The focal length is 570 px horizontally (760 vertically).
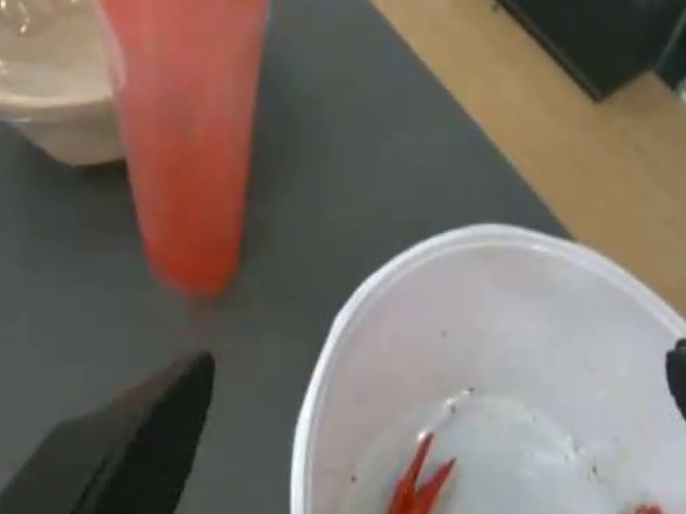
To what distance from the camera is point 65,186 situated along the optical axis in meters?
0.374

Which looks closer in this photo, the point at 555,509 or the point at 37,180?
the point at 555,509

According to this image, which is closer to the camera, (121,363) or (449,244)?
(449,244)

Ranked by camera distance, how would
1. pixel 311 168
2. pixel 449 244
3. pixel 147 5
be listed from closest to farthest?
pixel 147 5
pixel 449 244
pixel 311 168

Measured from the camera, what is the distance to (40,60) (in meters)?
0.389

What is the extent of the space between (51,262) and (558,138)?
0.413 metres

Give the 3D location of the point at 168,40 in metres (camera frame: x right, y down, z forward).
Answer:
(-0.067, -0.063, 0.231)

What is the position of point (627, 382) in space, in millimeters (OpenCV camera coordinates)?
(163, 54, 307)

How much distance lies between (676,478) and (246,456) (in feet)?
0.781

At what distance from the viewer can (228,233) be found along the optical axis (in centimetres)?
33.1

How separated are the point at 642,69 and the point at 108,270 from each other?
1.757 feet

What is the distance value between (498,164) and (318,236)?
0.574 feet

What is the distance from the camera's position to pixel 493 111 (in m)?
0.509

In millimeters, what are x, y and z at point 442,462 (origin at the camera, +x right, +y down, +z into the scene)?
(59, 90, 320)

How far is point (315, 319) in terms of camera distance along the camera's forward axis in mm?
357

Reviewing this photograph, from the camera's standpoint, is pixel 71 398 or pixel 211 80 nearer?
pixel 211 80

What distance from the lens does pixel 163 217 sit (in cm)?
30.5

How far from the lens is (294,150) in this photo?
0.430m

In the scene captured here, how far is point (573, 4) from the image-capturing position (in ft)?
1.763

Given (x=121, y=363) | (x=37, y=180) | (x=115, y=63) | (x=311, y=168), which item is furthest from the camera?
(x=311, y=168)

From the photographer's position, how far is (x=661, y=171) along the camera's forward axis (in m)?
0.517

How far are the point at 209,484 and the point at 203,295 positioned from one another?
0.092 m

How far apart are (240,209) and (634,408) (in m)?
0.245
